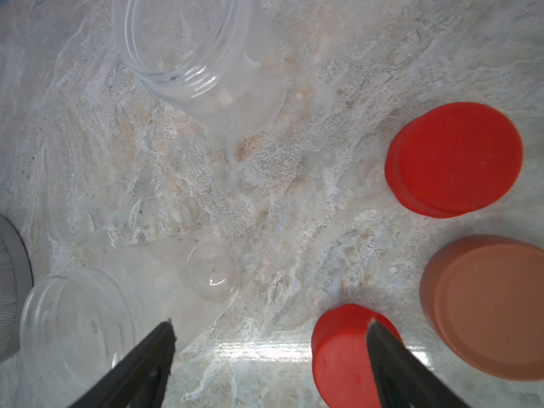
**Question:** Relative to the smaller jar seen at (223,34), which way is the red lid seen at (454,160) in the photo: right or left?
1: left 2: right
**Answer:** 2

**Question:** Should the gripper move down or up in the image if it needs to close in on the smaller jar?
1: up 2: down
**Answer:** 1

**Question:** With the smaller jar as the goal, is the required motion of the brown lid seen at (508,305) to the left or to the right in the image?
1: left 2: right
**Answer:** 1

